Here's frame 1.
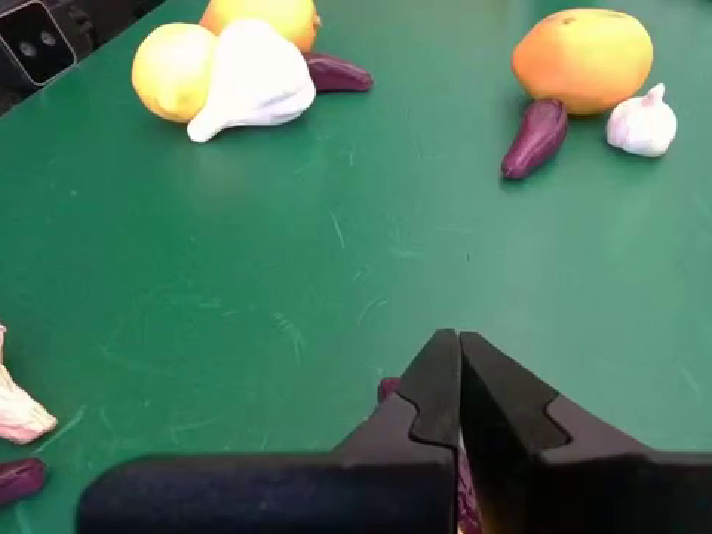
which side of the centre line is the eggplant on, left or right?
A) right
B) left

A) right

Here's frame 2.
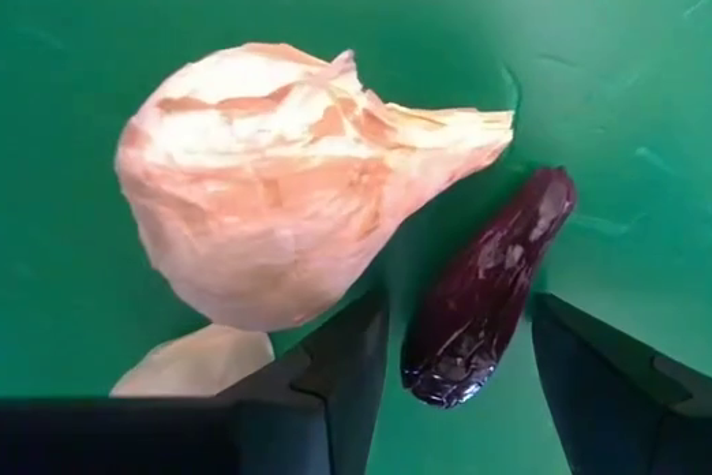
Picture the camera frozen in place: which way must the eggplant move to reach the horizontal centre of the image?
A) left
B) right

A) left

